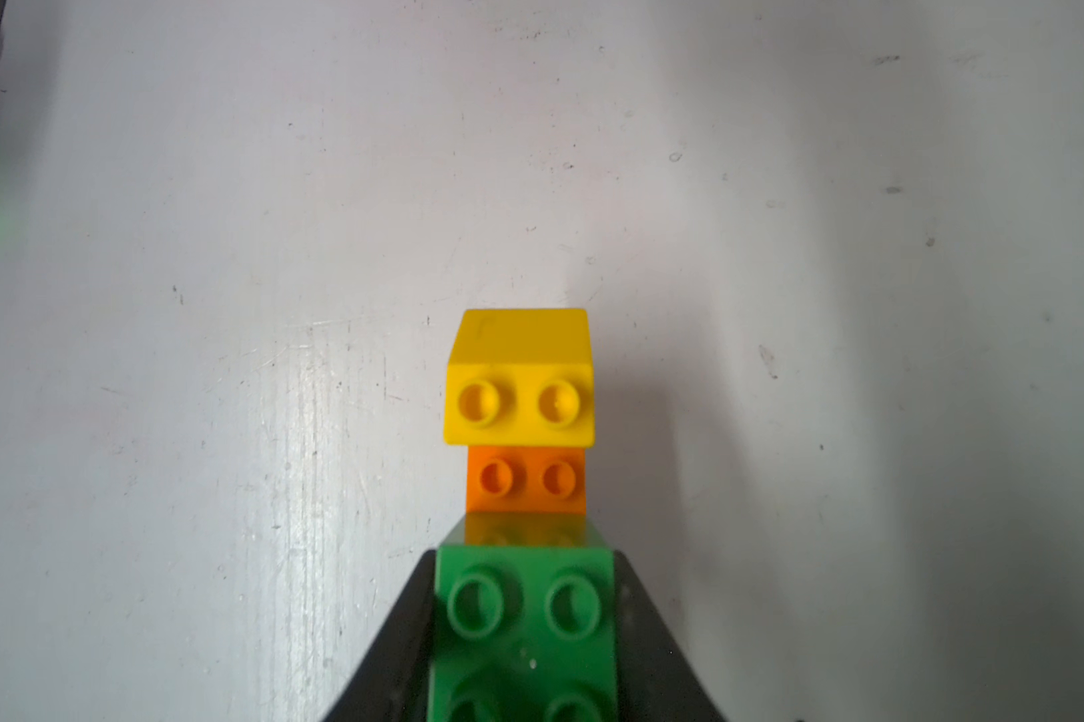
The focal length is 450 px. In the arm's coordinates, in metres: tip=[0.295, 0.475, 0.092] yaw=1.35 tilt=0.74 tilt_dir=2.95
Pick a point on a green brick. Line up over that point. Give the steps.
Green brick: at (524, 620)
Spot straight below the gripper: (520, 573)
Gap right in the image ≈ 0.001 m
Gap up in the image ≈ -0.003 m
Image right, in the arm's axes = (cos(yaw), sin(yaw)) = (cos(1.35), sin(1.35)) = (0.219, 0.976)
Image up, in the arm's axes = (-sin(yaw), cos(yaw)) = (-0.976, 0.219)
Move = gap right × image right + gap up × image up = 0.001 × (0.219, 0.976) + (-0.003) × (-0.976, 0.219) = (0.003, 0.000) m
Goal = tip + move = (0.295, 0.475) + (0.003, 0.000) = (0.298, 0.475) m
Distance to move = √(0.003² + 0.000²) = 0.003 m
Lined up already (within 0.02 m)? 0.003 < 0.02, so yes
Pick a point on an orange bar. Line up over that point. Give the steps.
Orange bar: at (528, 480)
Spot straight below the gripper: (520, 573)
Gap right in the image ≈ 0.001 m
Gap up in the image ≈ 0.018 m
Image right, in the arm's axes = (cos(yaw), sin(yaw)) = (cos(1.35), sin(1.35)) = (0.219, 0.976)
Image up, in the arm's axes = (-sin(yaw), cos(yaw)) = (-0.976, 0.219)
Move = gap right × image right + gap up × image up = 0.001 × (0.219, 0.976) + 0.018 × (-0.976, 0.219) = (-0.017, 0.005) m
Goal = tip + move = (0.295, 0.475) + (-0.017, 0.005) = (0.278, 0.480) m
Distance to move = √((-0.017)² + 0.005²) = 0.018 m
Lined up already (within 0.02 m)? 0.018 < 0.02, so yes
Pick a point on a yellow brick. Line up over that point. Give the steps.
Yellow brick: at (518, 373)
Spot straight below the gripper: (520, 573)
Gap right in the image ≈ -0.001 m
Gap up in the image ≈ 0.038 m
Image right, in the arm's axes = (cos(yaw), sin(yaw)) = (cos(1.35), sin(1.35)) = (0.219, 0.976)
Image up, in the arm's axes = (-sin(yaw), cos(yaw)) = (-0.976, 0.219)
Move = gap right × image right + gap up × image up = -0.001 × (0.219, 0.976) + 0.038 × (-0.976, 0.219) = (-0.037, 0.007) m
Goal = tip + move = (0.295, 0.475) + (-0.037, 0.007) = (0.258, 0.482) m
Distance to move = √((-0.037)² + 0.007²) = 0.038 m
Lined up already (within 0.02 m)? 0.038 ≥ 0.02, so no
